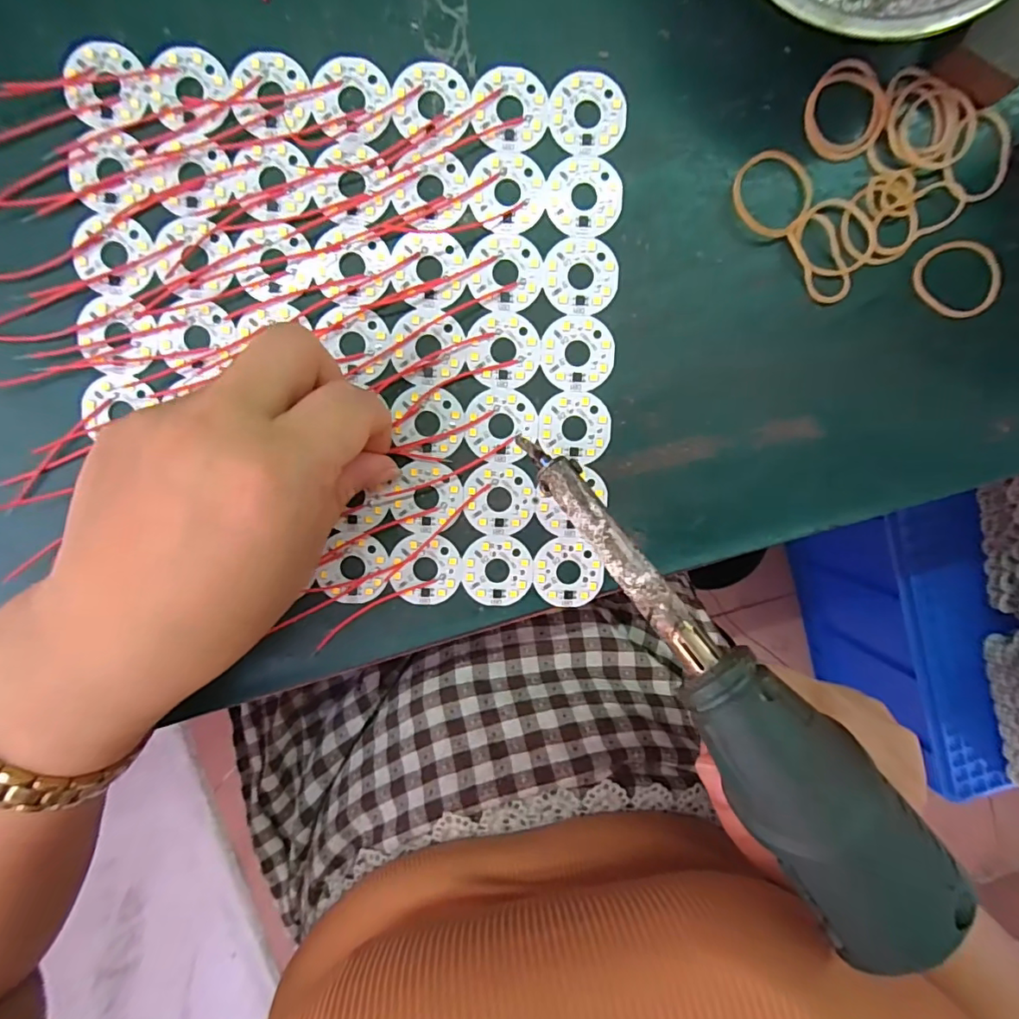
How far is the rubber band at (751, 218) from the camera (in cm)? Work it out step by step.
Edge pixels: (771, 150), (771, 240)
Actual span ~ 3.6 cm
Apparent span = 240 - 150 = 90 px
Focal length ~ 530 px
Depth = focal length * actual span / apparent span = 530 * 3.6 / 90 = 21.2 cm
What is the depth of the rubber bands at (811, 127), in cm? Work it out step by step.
Edge pixels: (847, 59), (847, 161)
Actual span ~ 4.1 cm
Apparent span = 161 - 59 = 102 px
Depth = focal length * actual span / apparent span = 530 * 4.1 / 102 = 21.3 cm
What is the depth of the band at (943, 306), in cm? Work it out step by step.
Edge pixels: (911, 279), (1003, 279)
Actual span ~ 3.8 cm
Apparent span = 1003 - 911 = 92 px
Depth = focal length * actual span / apparent span = 530 * 3.8 / 92 = 21.9 cm
